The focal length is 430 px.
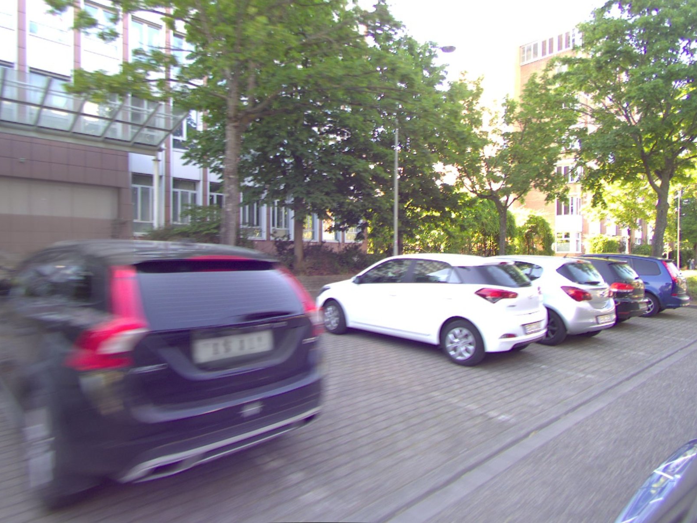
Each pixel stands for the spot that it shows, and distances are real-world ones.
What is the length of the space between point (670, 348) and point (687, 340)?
3.66 ft

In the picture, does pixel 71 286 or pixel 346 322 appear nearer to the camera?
pixel 71 286

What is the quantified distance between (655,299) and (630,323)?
7.34 ft

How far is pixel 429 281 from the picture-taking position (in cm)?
654

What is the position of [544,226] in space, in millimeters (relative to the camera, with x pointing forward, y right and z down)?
(40855, 17894, -3053)

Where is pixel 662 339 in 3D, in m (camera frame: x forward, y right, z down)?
(8.36, 5.74, 1.37)

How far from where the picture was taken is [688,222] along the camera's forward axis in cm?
4325

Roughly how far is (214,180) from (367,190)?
10334 millimetres

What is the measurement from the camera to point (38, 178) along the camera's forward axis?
16.4m

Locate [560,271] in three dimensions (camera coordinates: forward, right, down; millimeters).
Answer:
(7632, 3605, 163)

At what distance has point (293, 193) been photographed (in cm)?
1333

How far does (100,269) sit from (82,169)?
18204 mm

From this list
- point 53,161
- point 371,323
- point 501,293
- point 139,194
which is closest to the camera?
point 501,293

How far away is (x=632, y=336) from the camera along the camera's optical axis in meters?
8.66

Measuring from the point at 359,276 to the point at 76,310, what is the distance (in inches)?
205

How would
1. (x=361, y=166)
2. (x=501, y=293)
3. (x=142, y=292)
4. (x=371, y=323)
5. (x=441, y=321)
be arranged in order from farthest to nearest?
1. (x=361, y=166)
2. (x=371, y=323)
3. (x=441, y=321)
4. (x=501, y=293)
5. (x=142, y=292)

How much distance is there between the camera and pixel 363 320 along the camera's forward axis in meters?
7.39

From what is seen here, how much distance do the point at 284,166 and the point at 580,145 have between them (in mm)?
10860

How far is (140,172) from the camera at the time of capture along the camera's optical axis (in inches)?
752

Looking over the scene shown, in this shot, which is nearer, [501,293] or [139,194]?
[501,293]

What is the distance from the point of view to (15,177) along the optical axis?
16.3m

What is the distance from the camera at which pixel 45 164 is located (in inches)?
651

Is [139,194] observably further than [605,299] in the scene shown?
Yes
